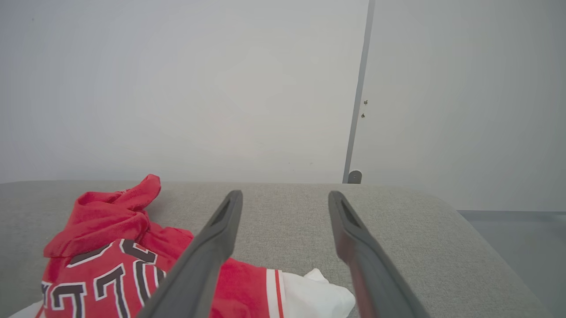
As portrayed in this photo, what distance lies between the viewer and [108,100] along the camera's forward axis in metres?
0.551

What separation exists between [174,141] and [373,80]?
561mm

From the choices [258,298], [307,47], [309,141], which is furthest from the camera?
[309,141]

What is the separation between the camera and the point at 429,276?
0.268 meters

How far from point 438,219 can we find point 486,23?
0.509m

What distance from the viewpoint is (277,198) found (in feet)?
1.332

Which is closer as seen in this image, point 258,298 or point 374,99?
point 258,298

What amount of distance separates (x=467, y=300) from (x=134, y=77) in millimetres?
738

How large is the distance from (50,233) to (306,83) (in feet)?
1.833

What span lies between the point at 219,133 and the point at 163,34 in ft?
0.850

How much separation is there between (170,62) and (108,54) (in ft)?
0.486

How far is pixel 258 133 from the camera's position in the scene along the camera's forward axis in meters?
0.597

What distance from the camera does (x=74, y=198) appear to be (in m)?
0.416

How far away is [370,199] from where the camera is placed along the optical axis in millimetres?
414

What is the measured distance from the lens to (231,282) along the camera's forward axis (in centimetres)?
23.0

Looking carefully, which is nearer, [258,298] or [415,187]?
[258,298]

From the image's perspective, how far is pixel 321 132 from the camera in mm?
595

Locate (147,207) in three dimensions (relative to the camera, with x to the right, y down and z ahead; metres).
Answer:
(-0.233, 0.084, 0.378)

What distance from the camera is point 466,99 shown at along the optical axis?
58.7 cm

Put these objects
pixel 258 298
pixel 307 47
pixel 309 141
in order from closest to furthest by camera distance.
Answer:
pixel 258 298 < pixel 307 47 < pixel 309 141

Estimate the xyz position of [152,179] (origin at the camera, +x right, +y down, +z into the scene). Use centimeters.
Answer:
(-21.2, 3.4, 35.6)

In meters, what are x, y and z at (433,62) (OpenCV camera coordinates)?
(0.385, -0.248, 0.547)

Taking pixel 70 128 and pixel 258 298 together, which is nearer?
pixel 258 298
